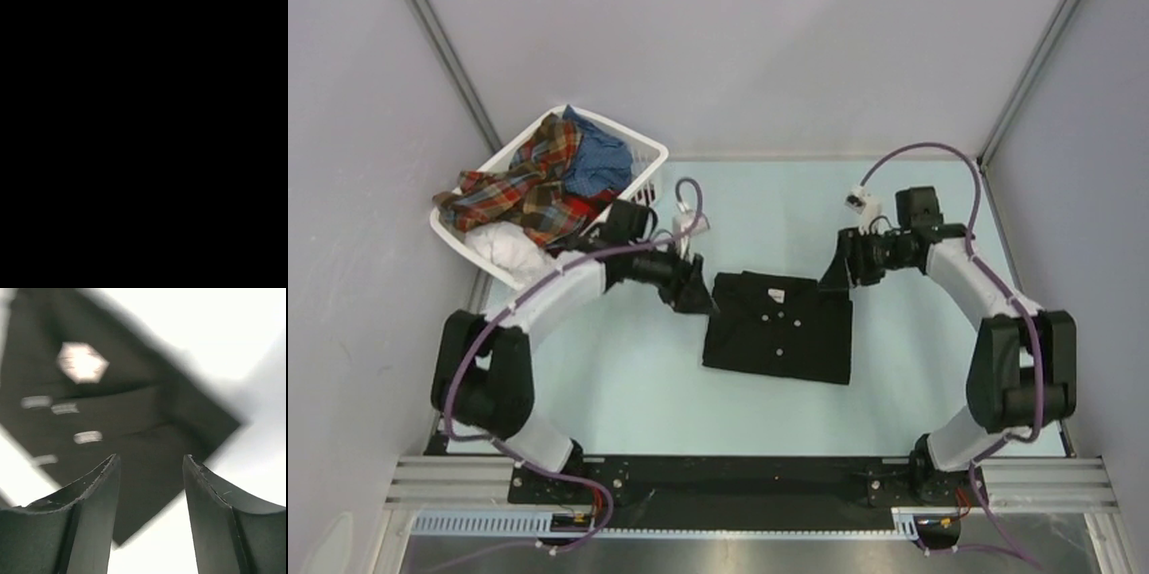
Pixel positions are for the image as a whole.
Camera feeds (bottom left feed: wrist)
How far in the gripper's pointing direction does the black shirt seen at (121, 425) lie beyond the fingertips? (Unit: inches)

The gripper's remaining advance to be level with the black shirt seen at (121, 425) is 3.0 in.

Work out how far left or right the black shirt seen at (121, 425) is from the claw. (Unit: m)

The off-center distance of the black shirt seen at (121, 425) from the gripper centerline is 0.031 m to the left.

